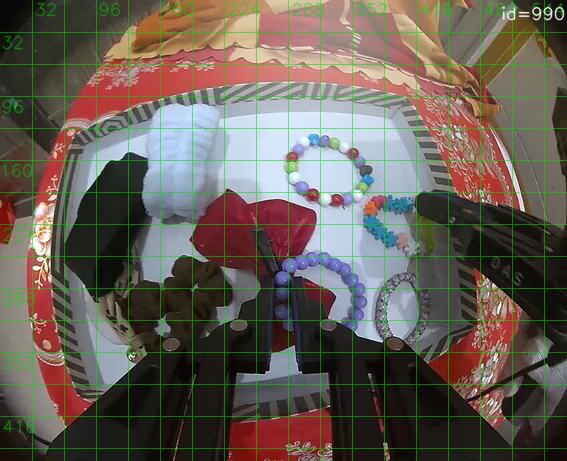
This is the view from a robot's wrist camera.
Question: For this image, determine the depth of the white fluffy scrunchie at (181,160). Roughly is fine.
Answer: 119 mm or so.

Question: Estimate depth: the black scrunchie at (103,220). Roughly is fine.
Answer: The black scrunchie at (103,220) sits about 106 mm away.

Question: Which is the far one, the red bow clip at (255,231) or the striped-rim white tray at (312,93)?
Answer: Probably the striped-rim white tray.

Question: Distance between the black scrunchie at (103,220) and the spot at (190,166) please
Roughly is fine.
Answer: Roughly 69 mm in a straight line.

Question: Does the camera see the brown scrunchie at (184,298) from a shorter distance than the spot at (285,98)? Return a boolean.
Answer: True

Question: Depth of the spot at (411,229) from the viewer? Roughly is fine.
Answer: Maybe 165 mm.

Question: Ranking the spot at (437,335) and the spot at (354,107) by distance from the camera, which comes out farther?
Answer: the spot at (354,107)

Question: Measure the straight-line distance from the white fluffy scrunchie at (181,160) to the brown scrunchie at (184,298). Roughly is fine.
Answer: About 84 mm, straight-line.

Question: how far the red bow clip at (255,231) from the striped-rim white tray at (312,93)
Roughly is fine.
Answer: Straight line: 128 mm.

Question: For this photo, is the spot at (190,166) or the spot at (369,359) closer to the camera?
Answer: Looks like the spot at (369,359).

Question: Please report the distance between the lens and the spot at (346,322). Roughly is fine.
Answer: 140 mm.

